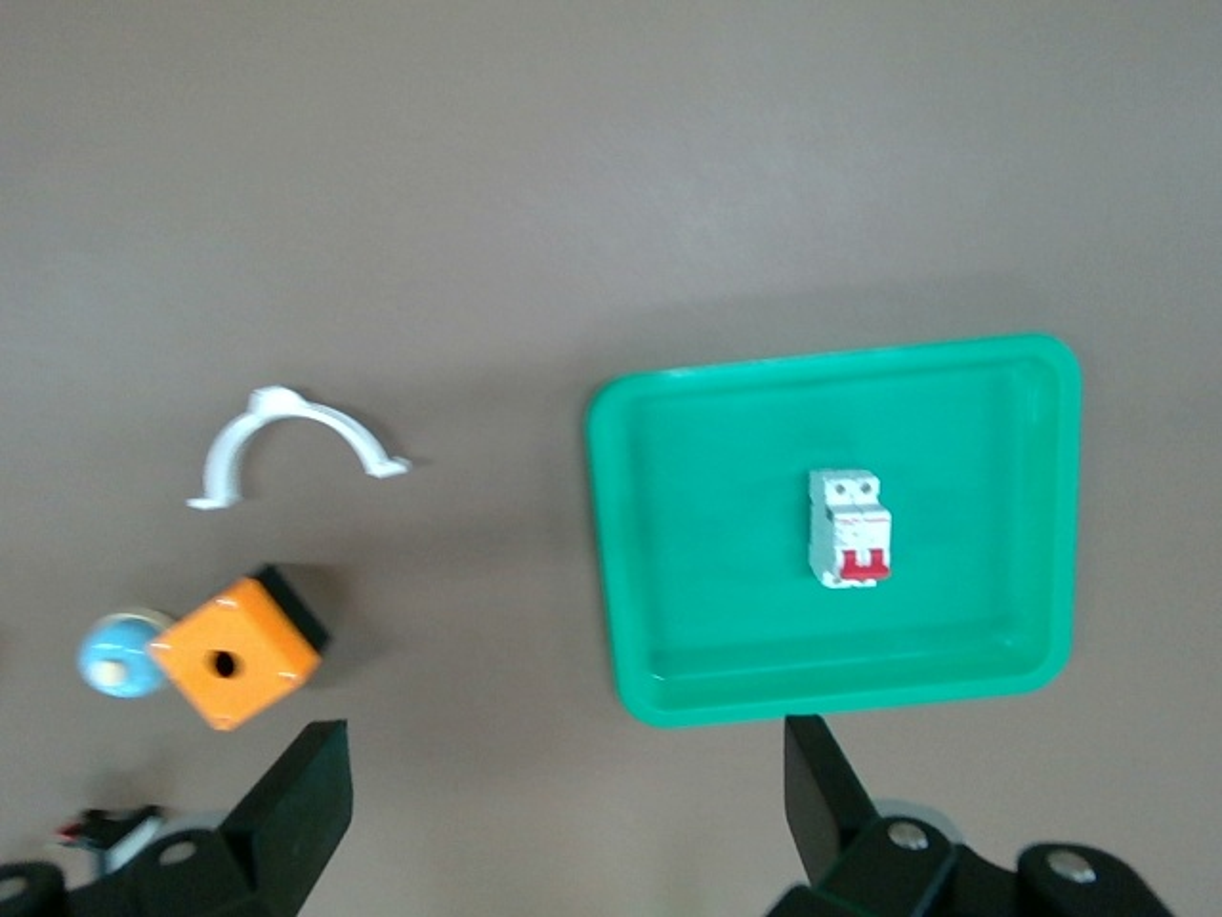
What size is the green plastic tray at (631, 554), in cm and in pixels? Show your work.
Real size ~ 33.8 cm
Edge pixels: (600, 556), (1077, 508)
Apparent size = sqrt((1077 - 600)**2 + (556 - 508)**2) = 479 px
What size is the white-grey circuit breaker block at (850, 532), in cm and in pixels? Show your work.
Real size ~ 7.6 cm
Edge pixels: (850, 470), (850, 585)
Apparent size = 585 - 470 = 115 px
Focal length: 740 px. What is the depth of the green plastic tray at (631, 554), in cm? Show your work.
Depth = focal length * real size / apparent size = 740 * 33.8 / 479 = 52.2 cm
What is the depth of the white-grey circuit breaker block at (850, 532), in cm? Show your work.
Depth = focal length * real size / apparent size = 740 * 7.6 / 115 = 48.9 cm
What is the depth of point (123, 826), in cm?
58.5
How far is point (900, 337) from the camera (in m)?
0.513
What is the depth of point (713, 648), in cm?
56.5
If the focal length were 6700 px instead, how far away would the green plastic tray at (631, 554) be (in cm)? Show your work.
Depth = focal length * real size / apparent size = 6700 * 33.8 / 479 = 472.8 cm
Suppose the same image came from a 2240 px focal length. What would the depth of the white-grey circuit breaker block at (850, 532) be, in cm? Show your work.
Depth = focal length * real size / apparent size = 2240 * 7.6 / 115 = 148.0 cm
